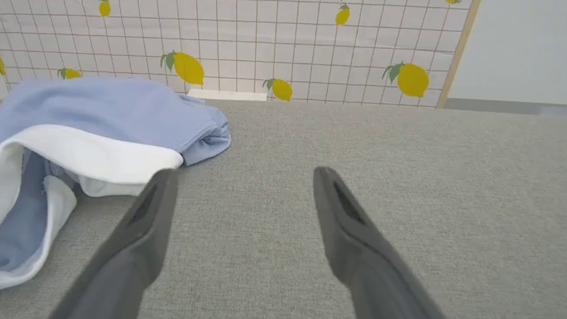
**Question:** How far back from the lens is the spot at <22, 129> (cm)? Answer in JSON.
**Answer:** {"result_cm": 21.3}

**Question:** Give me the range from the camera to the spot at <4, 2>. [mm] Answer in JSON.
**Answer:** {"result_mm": 787}

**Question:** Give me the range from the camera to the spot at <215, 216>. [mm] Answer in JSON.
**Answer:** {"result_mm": 255}

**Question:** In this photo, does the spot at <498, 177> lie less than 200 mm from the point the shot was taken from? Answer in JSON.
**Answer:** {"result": false}

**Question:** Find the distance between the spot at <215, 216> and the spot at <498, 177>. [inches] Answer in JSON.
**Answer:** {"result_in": 9.8}

